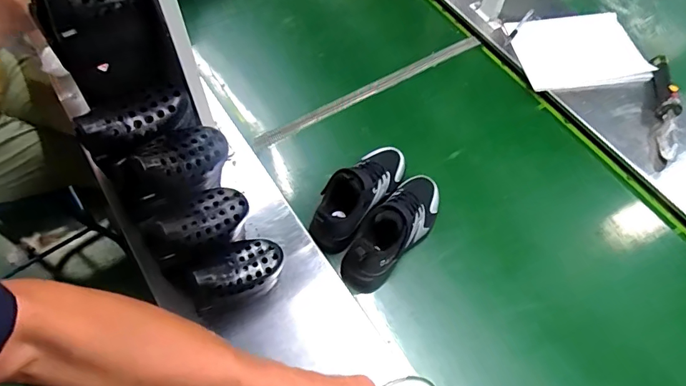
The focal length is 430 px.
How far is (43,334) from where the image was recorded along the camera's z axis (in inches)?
12.02

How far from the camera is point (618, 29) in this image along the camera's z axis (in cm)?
92.7

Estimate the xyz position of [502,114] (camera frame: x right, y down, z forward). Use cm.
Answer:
(31.9, -15.6, 86.4)

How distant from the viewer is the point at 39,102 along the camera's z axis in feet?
3.202

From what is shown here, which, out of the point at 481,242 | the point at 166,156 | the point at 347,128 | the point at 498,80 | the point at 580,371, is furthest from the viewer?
the point at 498,80

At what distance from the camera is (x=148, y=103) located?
59.0 centimetres

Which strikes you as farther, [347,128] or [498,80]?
[498,80]

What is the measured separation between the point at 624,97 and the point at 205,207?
2.659 feet

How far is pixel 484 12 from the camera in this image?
95.1cm

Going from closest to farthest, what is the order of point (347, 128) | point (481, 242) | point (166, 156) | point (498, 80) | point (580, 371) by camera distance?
point (166, 156) < point (580, 371) < point (481, 242) < point (347, 128) < point (498, 80)

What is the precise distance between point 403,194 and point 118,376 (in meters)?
0.471

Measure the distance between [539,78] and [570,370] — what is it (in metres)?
0.559

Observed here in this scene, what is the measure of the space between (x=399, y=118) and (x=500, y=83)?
24.2 cm

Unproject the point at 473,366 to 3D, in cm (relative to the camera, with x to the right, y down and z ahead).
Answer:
(19.0, 25.3, 62.5)

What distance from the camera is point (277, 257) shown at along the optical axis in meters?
0.577

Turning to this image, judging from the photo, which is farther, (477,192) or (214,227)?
(477,192)

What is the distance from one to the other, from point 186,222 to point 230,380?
8.89 inches

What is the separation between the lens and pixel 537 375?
0.611m

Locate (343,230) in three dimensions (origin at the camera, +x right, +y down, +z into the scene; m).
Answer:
(0.001, 0.059, 0.671)

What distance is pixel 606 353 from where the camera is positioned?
0.619m

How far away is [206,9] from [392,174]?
1.969ft

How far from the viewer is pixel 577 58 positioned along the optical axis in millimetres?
893
